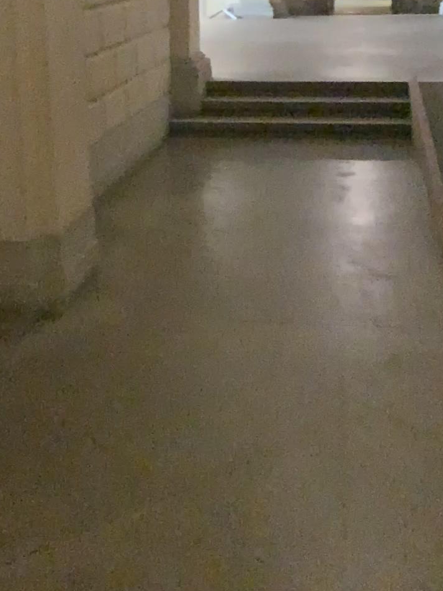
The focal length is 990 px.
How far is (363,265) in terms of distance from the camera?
192 inches

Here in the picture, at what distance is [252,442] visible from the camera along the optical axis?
3.18 m

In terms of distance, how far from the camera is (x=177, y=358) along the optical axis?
3.84 m

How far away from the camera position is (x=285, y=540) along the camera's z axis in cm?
266

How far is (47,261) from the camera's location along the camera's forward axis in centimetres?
424

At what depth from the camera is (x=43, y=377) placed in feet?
12.0

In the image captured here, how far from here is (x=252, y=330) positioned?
13.5 feet

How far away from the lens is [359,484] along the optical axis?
2930mm

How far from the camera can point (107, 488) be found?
291 centimetres
